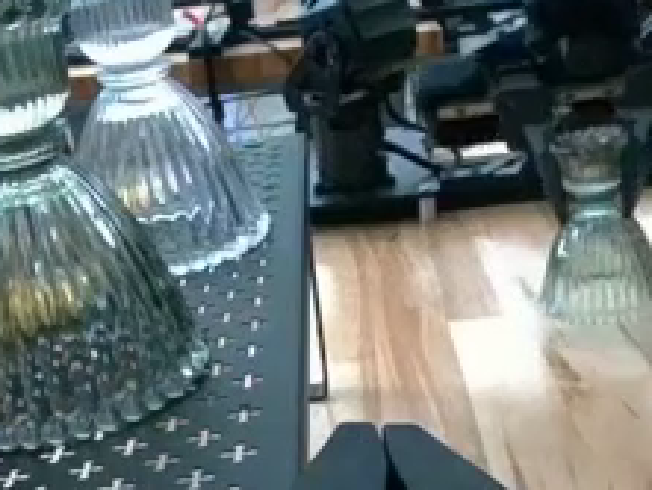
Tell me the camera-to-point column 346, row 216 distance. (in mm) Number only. 727
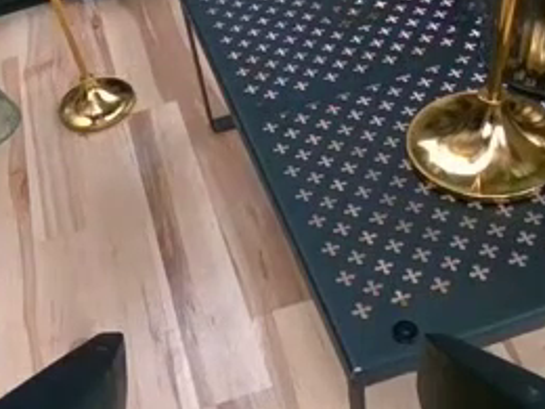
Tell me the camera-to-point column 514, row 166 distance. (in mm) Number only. 287
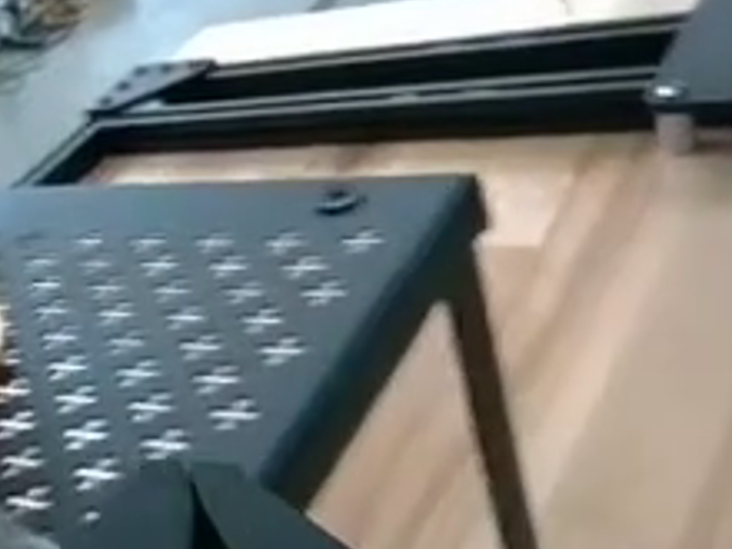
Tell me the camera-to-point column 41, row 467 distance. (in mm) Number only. 172
